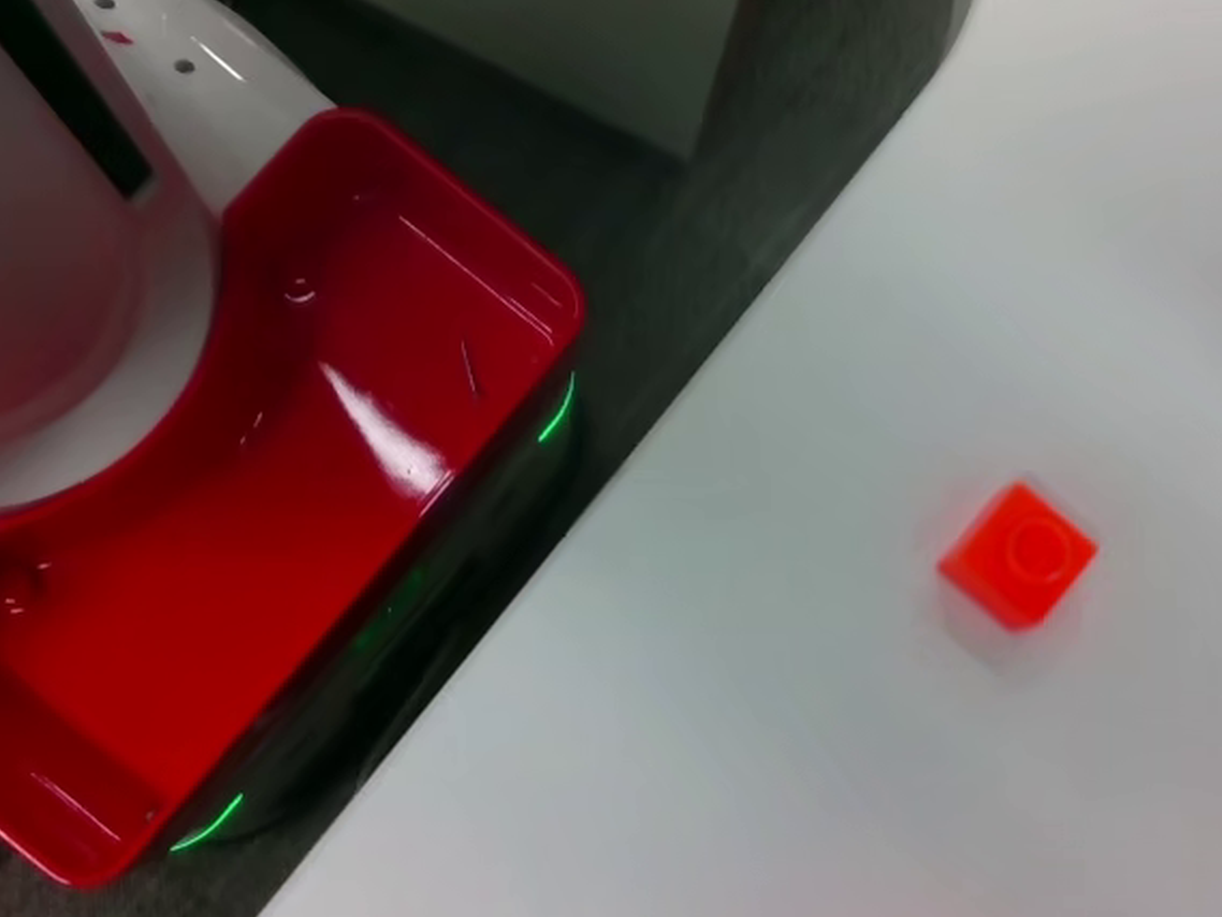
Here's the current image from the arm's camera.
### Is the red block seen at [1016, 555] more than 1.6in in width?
no

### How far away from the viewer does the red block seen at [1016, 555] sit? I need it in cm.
18.8cm

